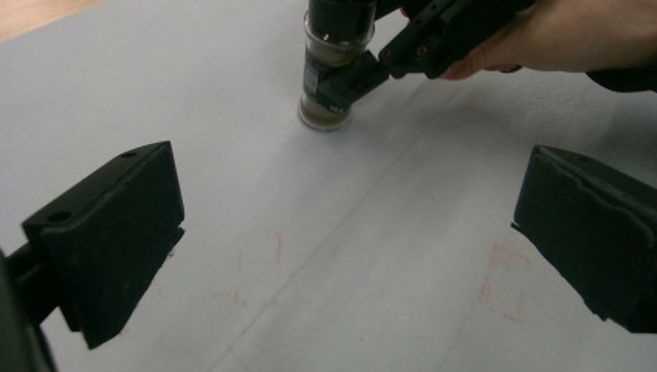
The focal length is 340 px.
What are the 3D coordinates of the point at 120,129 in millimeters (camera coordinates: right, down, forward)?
(-146, -40, 234)

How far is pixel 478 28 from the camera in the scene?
0.17 meters

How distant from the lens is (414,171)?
0.24 metres

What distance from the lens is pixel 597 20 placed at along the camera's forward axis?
0.599 feet

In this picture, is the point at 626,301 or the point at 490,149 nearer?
the point at 626,301

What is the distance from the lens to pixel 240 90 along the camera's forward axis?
0.873ft

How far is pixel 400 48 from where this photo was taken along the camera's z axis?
182 millimetres

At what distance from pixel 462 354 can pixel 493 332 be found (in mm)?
24

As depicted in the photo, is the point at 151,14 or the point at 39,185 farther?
the point at 151,14

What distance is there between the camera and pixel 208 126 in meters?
0.24

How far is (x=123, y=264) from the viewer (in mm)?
66

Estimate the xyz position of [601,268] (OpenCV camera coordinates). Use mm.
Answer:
(54, 16, 66)

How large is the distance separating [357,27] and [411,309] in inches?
6.31

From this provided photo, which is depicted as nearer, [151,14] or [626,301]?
[626,301]

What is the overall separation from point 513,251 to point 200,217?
0.20m

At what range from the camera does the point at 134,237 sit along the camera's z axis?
6.9cm

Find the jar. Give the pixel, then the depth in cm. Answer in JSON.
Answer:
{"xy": [324, 73], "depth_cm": 20.6}

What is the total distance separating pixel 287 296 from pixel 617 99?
0.35 m
